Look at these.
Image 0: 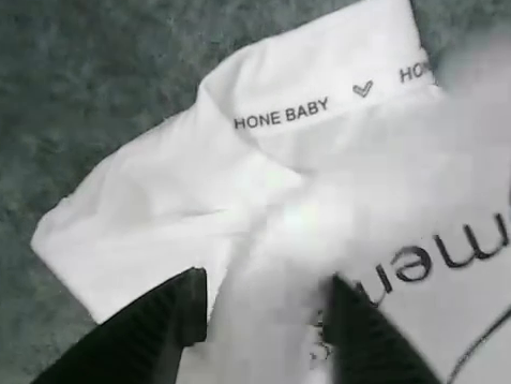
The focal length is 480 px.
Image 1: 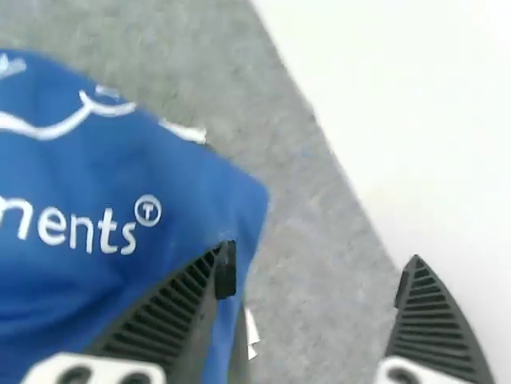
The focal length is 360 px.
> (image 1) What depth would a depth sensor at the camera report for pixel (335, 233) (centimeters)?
33.6
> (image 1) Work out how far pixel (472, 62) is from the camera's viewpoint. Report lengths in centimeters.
27.5
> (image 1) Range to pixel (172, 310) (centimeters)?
9.4
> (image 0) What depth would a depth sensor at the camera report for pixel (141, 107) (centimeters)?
15.0
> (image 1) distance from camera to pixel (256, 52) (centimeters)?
36.8
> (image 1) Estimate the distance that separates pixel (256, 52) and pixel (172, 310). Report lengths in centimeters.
32.5
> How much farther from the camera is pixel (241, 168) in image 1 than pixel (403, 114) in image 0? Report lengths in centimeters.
16.0
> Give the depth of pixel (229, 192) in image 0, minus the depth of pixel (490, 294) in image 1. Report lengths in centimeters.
-17.2
